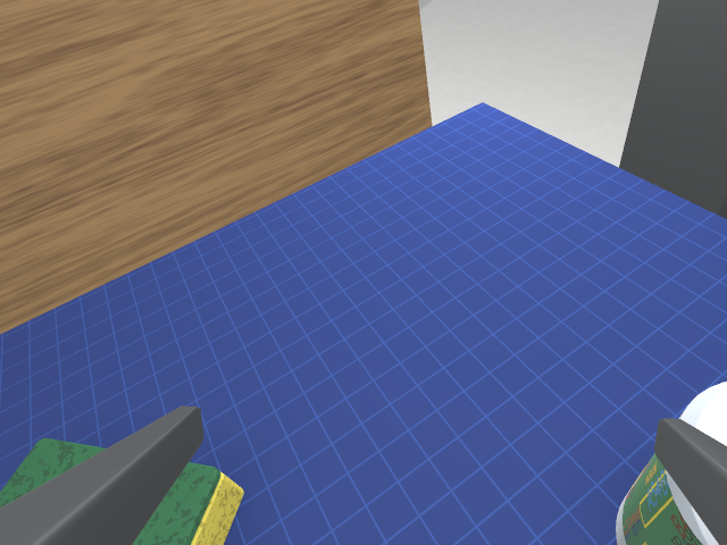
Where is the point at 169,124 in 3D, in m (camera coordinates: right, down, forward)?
(-0.194, -0.150, 0.471)

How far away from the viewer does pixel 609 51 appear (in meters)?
2.197

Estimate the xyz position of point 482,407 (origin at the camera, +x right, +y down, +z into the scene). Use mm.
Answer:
(68, 77, 247)

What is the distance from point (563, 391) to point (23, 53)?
48.4 cm

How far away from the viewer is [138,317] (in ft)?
1.185

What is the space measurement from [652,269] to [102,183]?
502 mm

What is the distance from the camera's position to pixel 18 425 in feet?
1.030

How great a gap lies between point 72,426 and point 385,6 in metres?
0.495

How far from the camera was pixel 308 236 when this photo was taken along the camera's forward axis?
38.5cm

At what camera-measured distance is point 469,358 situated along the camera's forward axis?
270 mm

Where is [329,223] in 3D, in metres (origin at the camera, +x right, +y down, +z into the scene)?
(-0.027, -0.043, 0.392)

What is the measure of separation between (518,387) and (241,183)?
1.355 ft

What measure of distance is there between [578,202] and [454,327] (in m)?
0.156

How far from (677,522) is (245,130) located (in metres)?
0.502

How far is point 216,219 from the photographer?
556mm

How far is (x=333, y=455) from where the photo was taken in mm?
249

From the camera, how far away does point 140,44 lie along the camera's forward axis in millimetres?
422

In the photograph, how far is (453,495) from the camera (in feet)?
0.722
